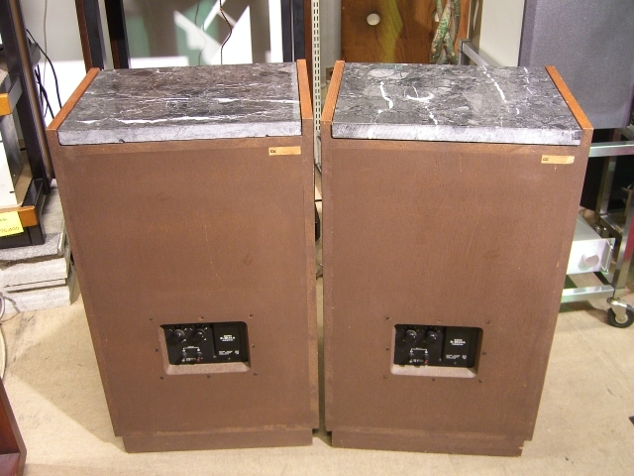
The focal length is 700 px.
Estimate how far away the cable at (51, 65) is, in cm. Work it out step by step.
Edge pixels: (28, 29), (53, 117)
Physical span ≈ 31.8 cm
Span in pixels = √((53 - 28)² + (117 - 29)²) = 91 px
Distance = focal length · physical span / span in pixels = 700 · 31.8 / 91 = 244.6 cm
